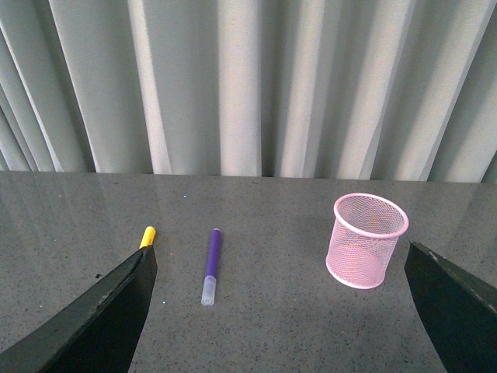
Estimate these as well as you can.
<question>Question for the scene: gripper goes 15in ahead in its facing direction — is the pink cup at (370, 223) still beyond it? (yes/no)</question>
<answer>No.</answer>
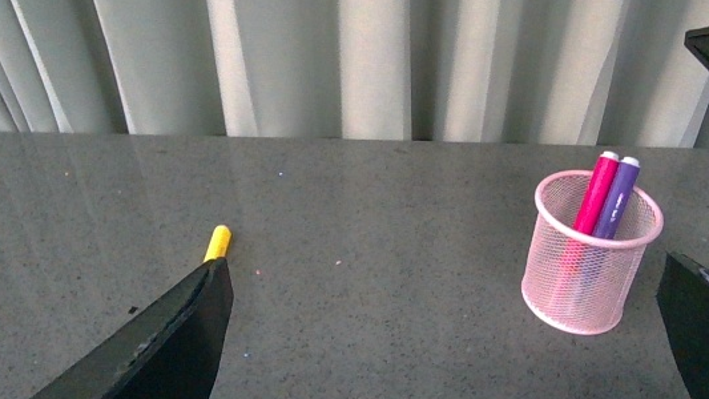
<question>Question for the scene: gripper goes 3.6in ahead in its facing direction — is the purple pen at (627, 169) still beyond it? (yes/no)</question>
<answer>Yes.</answer>
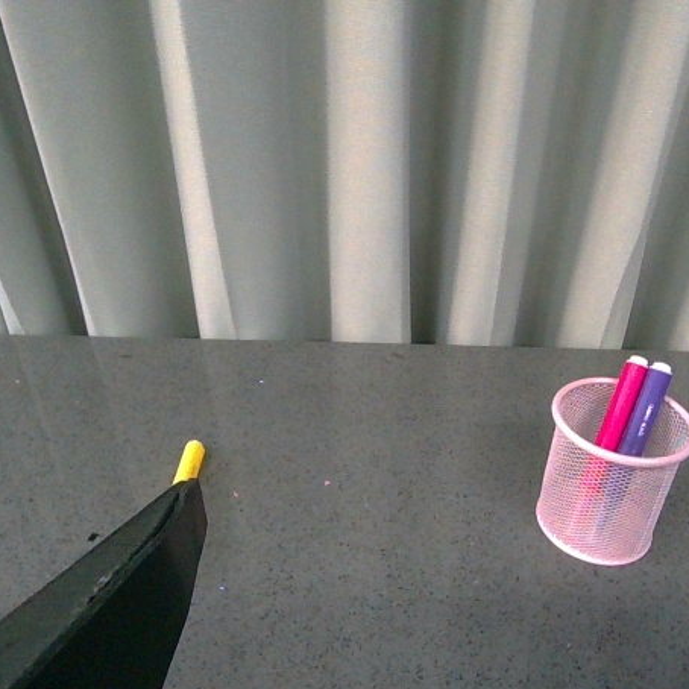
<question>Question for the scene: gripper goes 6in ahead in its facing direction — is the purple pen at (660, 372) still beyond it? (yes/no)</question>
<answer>Yes.</answer>
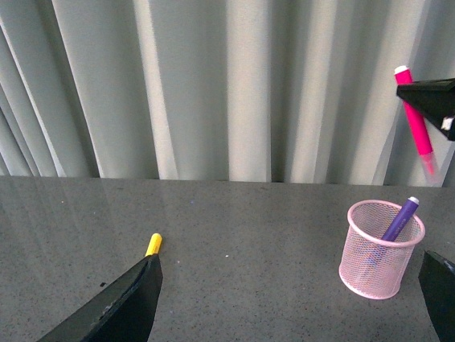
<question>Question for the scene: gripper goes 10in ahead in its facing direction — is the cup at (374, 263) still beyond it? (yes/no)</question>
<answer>No.</answer>
